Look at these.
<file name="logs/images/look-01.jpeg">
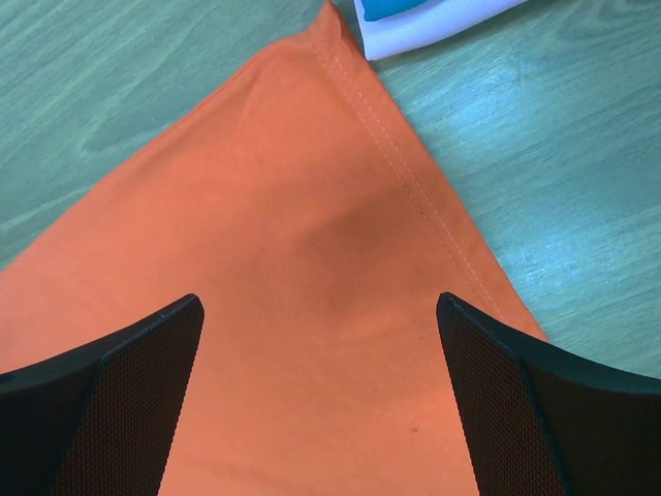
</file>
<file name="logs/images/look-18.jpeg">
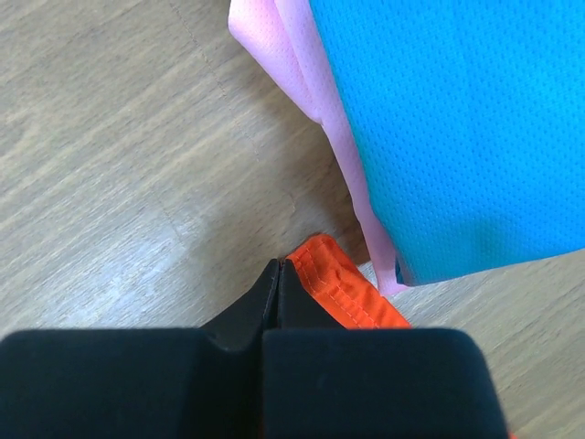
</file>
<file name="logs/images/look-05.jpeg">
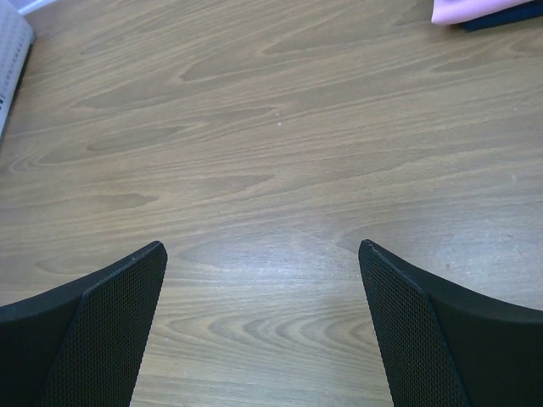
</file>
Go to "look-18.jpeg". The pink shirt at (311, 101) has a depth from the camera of 4.3 inches.
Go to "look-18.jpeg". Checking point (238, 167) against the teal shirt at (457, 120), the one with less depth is the teal shirt at (457, 120).
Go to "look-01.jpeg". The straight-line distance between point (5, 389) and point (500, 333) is 4.1 inches.
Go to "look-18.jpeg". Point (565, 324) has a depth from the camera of 6.7 inches.
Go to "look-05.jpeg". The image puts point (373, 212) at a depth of 10.5 inches.
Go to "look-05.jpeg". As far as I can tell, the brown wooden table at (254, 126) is 13.2 inches from the camera.
